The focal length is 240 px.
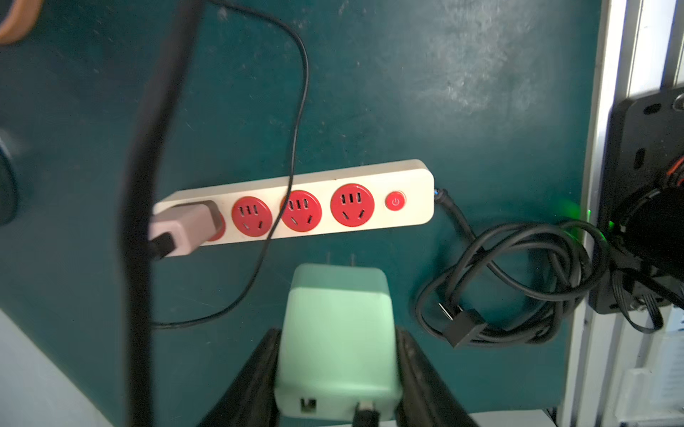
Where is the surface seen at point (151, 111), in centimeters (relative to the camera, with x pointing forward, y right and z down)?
(21.3, -16.7, -8.1)

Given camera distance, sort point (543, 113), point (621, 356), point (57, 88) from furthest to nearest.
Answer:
point (621, 356) → point (57, 88) → point (543, 113)

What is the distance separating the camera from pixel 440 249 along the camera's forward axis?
0.239 m

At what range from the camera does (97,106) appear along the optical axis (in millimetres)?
216

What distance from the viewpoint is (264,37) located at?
0.186m

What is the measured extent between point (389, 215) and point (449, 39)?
131mm

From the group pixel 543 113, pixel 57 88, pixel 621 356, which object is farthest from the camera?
pixel 621 356

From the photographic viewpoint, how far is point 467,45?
17.8 centimetres

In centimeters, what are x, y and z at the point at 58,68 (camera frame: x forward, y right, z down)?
(20.6, -24.3, -11.3)

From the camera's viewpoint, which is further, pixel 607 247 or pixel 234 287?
pixel 234 287

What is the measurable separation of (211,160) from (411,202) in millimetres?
185

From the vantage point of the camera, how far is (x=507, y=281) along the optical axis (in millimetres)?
217

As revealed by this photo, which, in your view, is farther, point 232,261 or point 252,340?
point 252,340

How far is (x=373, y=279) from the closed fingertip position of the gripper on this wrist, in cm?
2.7

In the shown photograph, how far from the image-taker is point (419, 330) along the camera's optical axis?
0.921 ft

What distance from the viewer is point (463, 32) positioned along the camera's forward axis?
0.575 feet

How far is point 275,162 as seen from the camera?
0.726 feet

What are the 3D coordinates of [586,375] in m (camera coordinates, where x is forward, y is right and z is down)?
(0.284, 0.295, 0.187)

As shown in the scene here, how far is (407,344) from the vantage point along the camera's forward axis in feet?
0.268

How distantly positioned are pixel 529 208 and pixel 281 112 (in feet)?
0.777

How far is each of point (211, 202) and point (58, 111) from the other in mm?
167

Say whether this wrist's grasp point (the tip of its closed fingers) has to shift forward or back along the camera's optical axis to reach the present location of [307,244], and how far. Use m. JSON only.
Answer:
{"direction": "forward", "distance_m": 0.155}

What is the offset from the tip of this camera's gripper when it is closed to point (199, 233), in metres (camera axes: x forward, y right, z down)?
(0.084, -0.105, -0.032)

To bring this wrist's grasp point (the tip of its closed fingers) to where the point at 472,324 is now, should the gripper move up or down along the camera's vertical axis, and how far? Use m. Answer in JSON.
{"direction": "down", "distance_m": 0.050}

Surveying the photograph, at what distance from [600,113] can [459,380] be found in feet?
0.995

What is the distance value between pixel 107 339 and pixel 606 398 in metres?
0.658

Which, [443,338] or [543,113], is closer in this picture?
[543,113]
